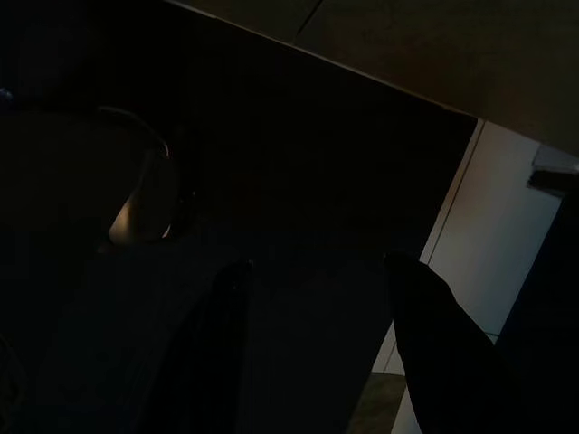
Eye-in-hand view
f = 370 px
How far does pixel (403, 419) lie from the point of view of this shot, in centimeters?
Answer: 82.3
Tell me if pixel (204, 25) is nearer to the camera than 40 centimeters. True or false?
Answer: False.
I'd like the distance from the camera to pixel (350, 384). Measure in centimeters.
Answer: 76.8
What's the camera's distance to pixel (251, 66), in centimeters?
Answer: 58.7
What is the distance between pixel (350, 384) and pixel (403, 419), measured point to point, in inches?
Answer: 6.9
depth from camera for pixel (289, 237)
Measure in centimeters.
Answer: 67.0
